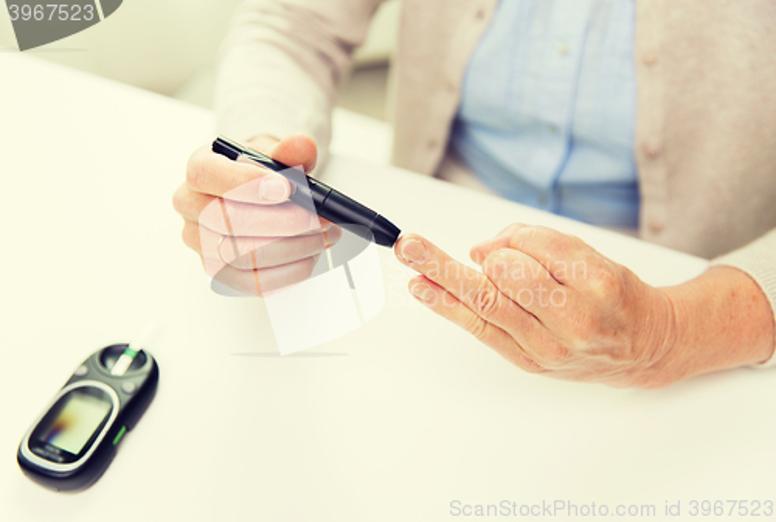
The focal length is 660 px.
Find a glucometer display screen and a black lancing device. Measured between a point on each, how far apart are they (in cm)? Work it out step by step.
Glucometer display screen: pixel (75, 420), depth ≈ 30.8 cm
Black lancing device: pixel (318, 196), depth ≈ 31.7 cm
Offset across the image ≈ 15.5 cm
Depth offset = 31.7 - 30.8 = 0.9 cm
Straight-line distance = √(offset across the image² + depth offset²) = √(15.5² + 0.9²) = 15.5 cm
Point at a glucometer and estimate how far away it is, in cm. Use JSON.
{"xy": [89, 418], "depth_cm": 30.9}
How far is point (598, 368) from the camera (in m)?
0.331
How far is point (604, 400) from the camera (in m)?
0.348
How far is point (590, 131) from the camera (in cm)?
47.2
